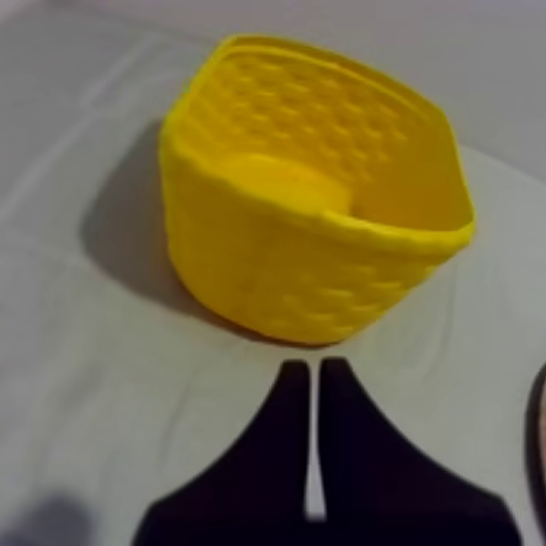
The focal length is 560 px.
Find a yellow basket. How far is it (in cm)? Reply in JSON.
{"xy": [318, 134], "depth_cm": 47.9}
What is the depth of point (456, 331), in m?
0.44
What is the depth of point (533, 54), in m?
0.61
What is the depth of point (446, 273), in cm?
49.2
